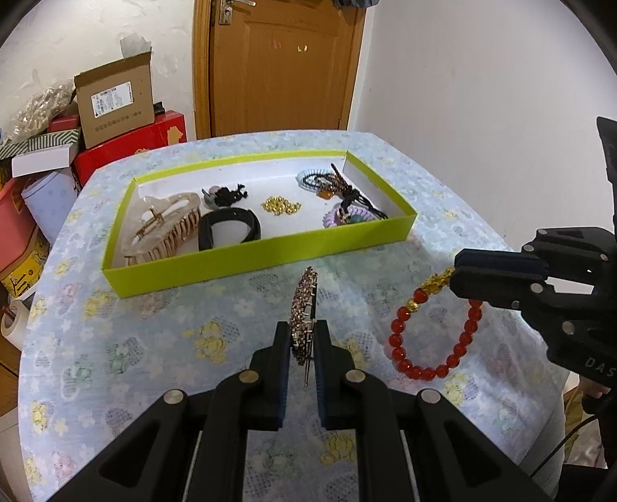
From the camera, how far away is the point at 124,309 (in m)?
0.148

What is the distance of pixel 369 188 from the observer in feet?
0.944

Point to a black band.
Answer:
(228, 229)

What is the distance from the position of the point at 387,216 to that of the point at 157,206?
0.769 feet

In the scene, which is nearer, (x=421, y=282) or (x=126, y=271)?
(x=126, y=271)

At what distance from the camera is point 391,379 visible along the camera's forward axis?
13.9 cm

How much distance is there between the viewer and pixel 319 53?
93.1 cm

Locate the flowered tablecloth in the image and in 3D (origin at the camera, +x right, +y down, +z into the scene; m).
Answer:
(124, 350), at (-0.128, 0.067, 0.125)

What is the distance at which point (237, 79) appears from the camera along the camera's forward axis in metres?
0.790

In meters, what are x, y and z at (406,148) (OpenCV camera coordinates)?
(0.564, -0.590, 1.251)

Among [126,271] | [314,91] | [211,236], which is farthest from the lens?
[314,91]

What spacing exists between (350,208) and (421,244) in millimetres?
84

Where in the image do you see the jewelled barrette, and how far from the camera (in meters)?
(303,309), 0.118 meters

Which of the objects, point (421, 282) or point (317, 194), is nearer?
point (421, 282)

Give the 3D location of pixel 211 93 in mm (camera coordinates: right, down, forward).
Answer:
(-371, -625, 774)

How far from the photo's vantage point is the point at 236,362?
0.137m

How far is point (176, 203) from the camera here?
0.197 metres

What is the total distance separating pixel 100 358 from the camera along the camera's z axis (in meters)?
0.115

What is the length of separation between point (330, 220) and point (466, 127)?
1.174 metres

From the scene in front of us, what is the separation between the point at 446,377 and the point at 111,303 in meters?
0.263
